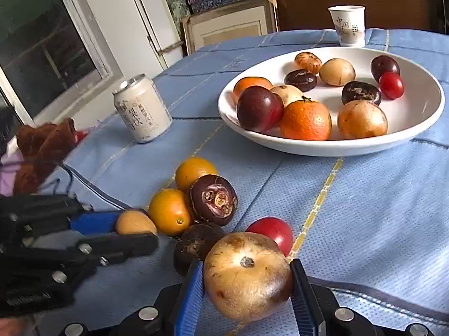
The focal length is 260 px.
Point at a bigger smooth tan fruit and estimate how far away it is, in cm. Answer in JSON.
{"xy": [248, 277], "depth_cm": 10.4}
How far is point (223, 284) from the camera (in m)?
0.105
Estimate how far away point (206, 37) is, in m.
1.323
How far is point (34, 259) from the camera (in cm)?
10.2
